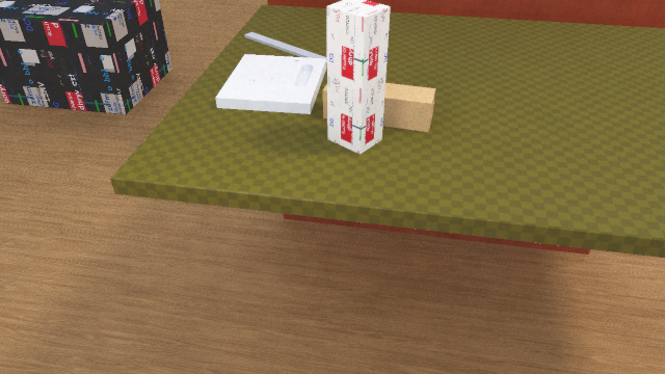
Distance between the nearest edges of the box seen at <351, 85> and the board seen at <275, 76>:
0.073 m
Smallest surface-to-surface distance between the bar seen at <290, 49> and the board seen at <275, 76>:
0.018 m
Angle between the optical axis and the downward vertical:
53°
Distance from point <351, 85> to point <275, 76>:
0.266 m
